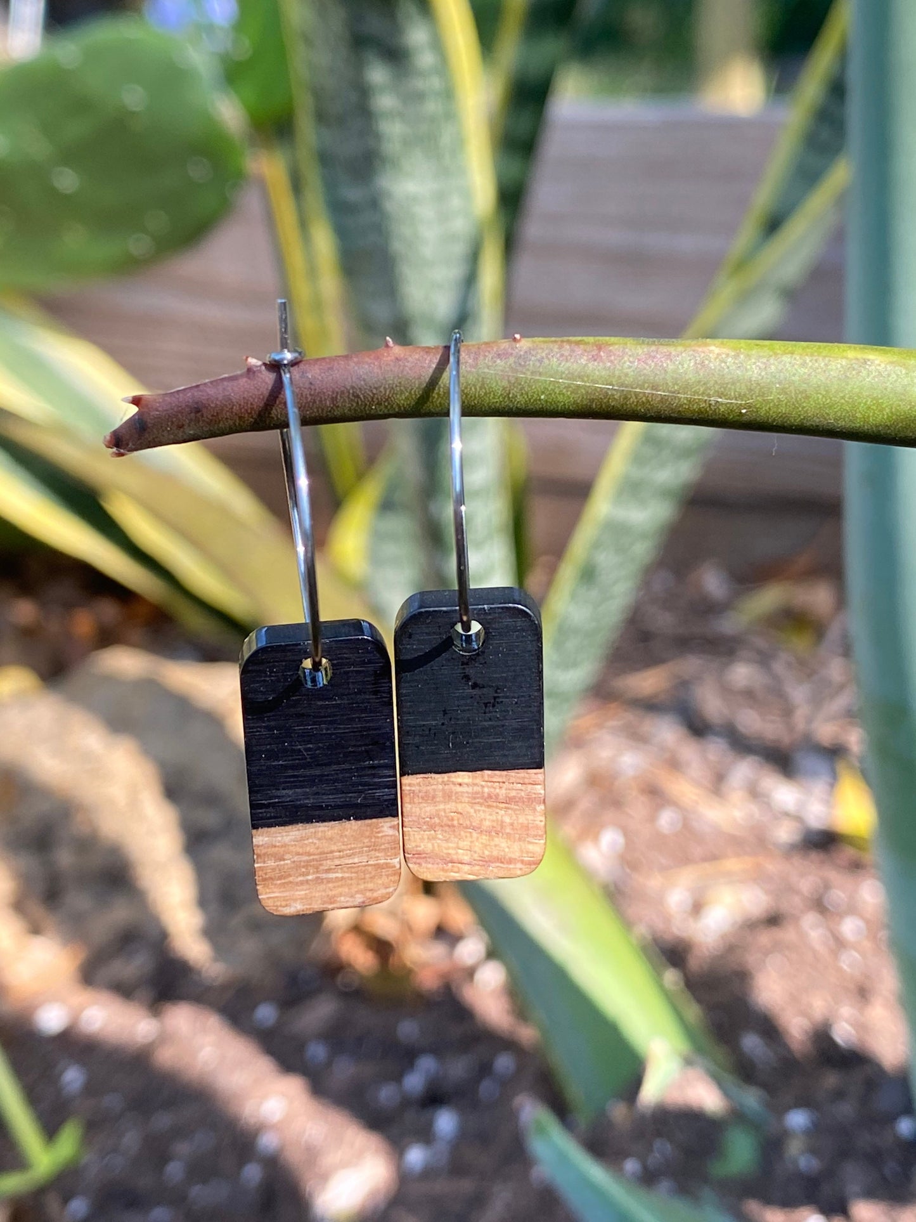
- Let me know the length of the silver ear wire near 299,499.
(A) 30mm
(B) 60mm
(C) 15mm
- (A)
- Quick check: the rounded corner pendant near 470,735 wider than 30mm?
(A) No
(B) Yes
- (A)
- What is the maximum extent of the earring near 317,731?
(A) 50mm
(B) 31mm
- (A)
